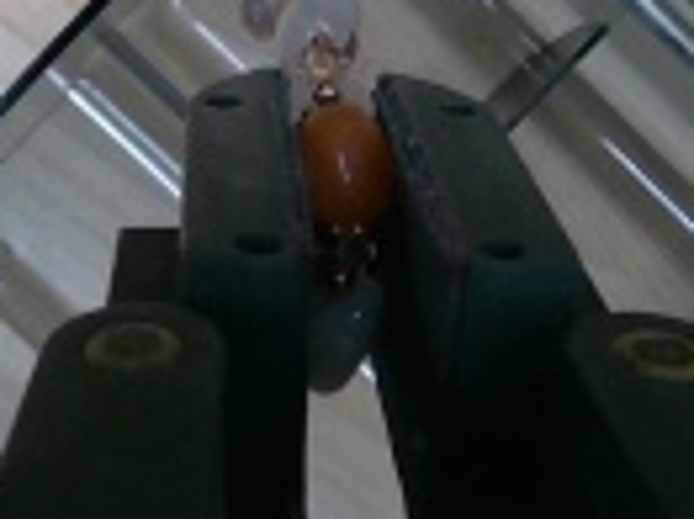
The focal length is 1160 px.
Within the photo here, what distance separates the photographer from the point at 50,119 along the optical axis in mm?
211

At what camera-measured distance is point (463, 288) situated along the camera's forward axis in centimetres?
7.8

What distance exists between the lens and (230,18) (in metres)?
0.208

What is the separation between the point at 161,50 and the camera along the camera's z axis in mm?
209

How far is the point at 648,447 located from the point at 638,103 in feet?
0.524

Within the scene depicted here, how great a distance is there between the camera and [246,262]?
0.077m

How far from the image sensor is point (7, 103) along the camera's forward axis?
0.686 feet

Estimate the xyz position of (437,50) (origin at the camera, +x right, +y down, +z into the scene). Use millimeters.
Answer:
(16, -38, 211)

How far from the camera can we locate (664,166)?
0.219 metres

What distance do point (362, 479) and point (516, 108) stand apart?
3.02 inches

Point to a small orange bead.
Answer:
[341, 166]

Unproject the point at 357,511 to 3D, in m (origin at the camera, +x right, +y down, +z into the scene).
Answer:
(0.001, 0.048, 0.230)

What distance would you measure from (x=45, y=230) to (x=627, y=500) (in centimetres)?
16.7

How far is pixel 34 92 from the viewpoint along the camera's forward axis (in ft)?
0.686
